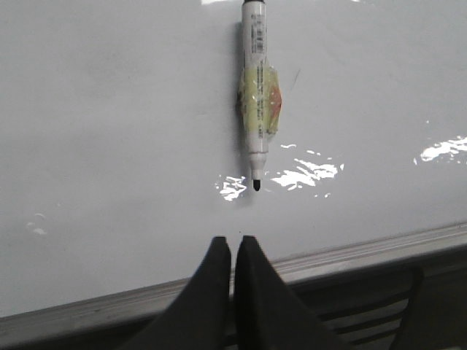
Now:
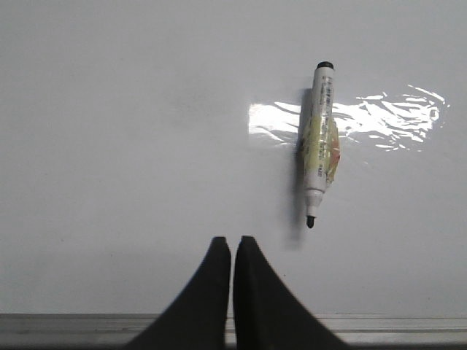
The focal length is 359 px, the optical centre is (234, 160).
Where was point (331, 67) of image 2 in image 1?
[260, 1]
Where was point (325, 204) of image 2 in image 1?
[270, 156]
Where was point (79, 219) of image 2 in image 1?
[21, 223]
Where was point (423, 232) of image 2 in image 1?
[368, 164]
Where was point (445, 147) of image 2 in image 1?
[390, 67]
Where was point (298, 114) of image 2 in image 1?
[231, 56]
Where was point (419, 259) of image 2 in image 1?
[364, 190]
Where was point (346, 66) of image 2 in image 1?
out of view
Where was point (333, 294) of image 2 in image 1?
[287, 239]
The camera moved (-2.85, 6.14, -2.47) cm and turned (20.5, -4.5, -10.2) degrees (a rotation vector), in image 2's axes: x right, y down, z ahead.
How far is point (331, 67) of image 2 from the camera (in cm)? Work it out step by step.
Same point in image 1: (260, 1)
Lens distortion: small
With the camera's turn undone = (260, 1) rotated by (-20.5, 4.5, 10.2) degrees = (300, 146)
Disparity in y = 146 - 67 = 79 px
Pixels from centre = 146 - 160 = -14 px
Depth = (focal length * move down - pixels from centre * move ahead) / disparity = (359 * 6.14 - (-14) * (-2.47)) / 79 = (2204.26 - 34.58) / 79 = 2169.68 / 79 = 27.5 cm
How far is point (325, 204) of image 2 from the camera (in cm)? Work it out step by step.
Same point in image 1: (270, 156)
Lens distortion: small
With the camera's turn undone = (270, 156) rotated by (-20.5, 4.5, 10.2) degrees = (290, 300)
Disparity in y = 300 - 204 = 96 px
Pixels from centre = 300 - 160 = 140 px
Depth = (focal length * move down - pixels from centre * move ahead) / disparity = (359 * 6.14 - 140 * (-2.47)) / 96 = (2204.26 - (-345.8)) / 96 = 2550.06 / 96 = 26.6 cm
